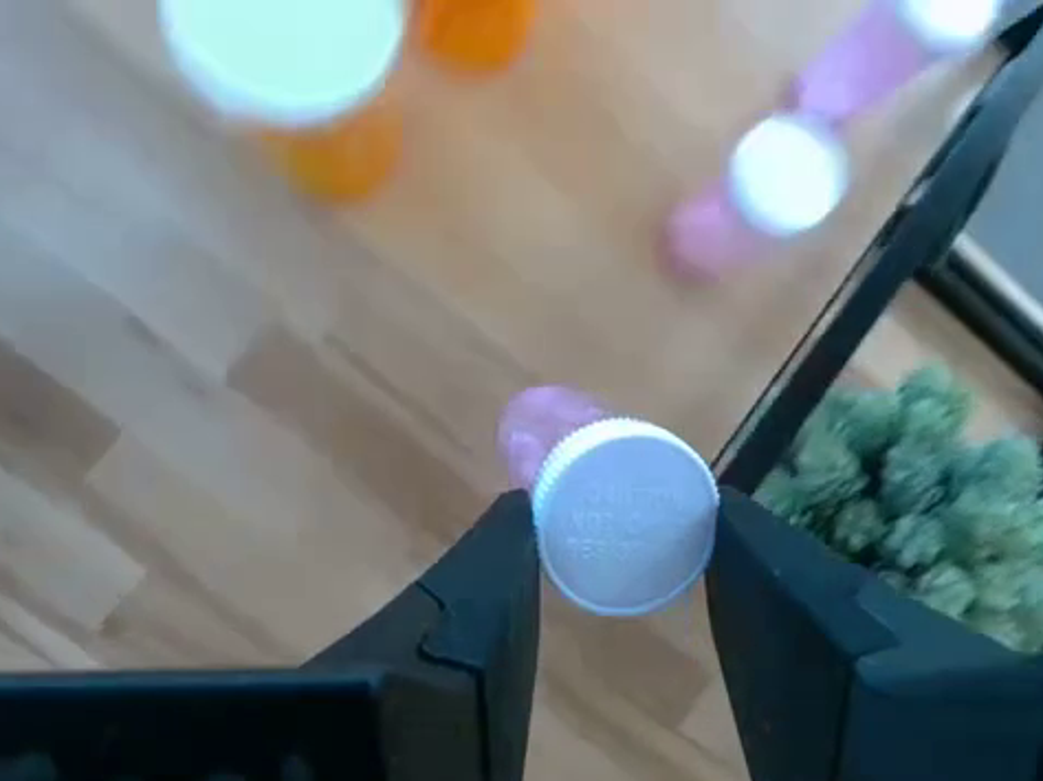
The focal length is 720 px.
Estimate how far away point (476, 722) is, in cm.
5.8
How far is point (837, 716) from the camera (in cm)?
6.3
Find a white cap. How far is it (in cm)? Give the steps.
Position in the image: (623, 491)
Edges: (624, 419), (624, 614)
Size in pixels = 614 - 419 = 195 px
Physical size ≈ 2.7 cm
Depth = focal length * physical size / size in pixels = 720 * 2.7 / 195 = 10.0 cm
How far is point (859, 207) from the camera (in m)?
0.24
